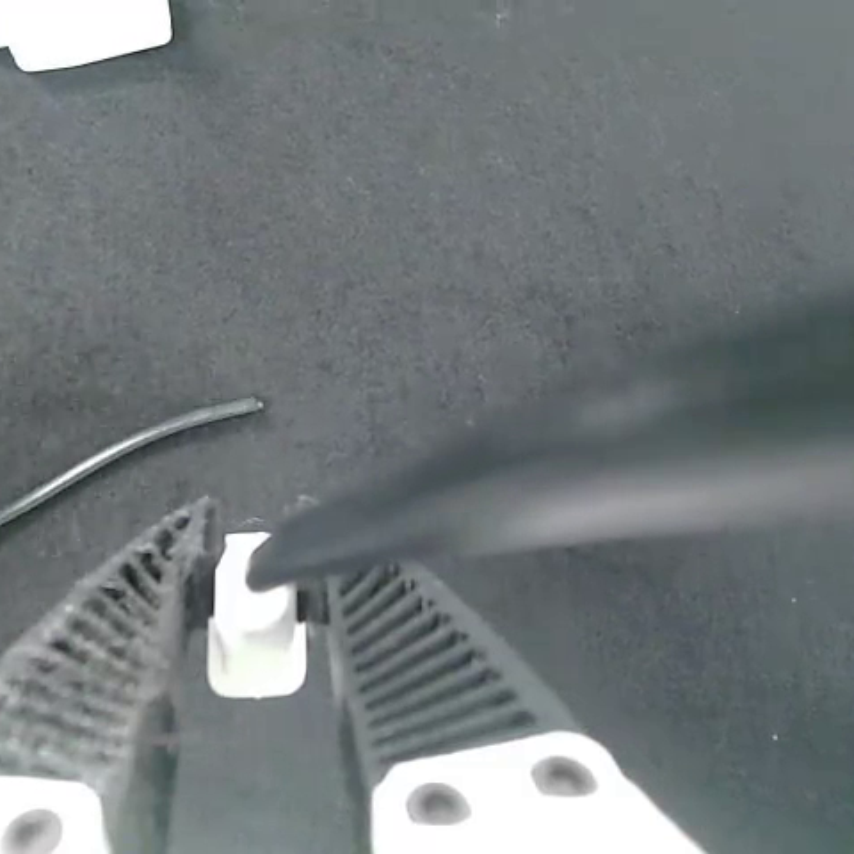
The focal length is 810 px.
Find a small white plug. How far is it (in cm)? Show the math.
Pixel: (255, 630)
Opposite edges: (212, 614), (296, 614)
Apparent size = 296 - 212 = 84 px
Actual size ≈ 1.2 cm
Distance = focal length · actual size / apparent size = 810 · 1.2 / 84 = 11.6 cm
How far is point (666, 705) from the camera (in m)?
0.223
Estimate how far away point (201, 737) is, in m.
0.208
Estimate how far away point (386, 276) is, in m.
0.245
